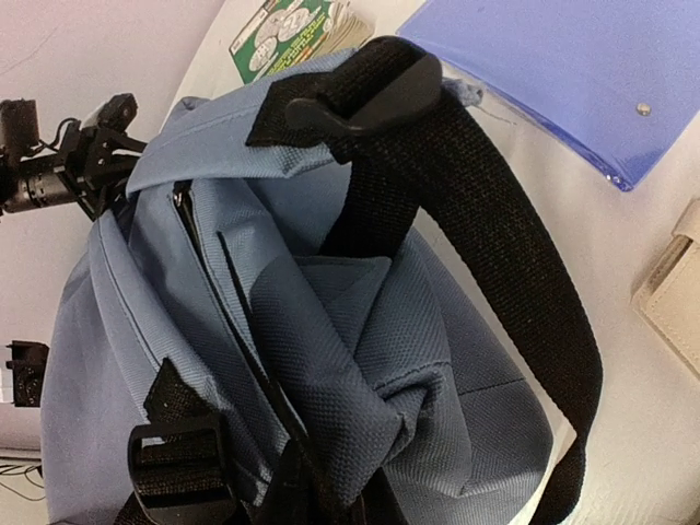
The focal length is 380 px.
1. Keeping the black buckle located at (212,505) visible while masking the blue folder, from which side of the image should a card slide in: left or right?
right
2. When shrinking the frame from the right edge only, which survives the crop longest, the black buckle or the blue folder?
the black buckle
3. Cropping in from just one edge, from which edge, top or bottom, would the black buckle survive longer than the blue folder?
top
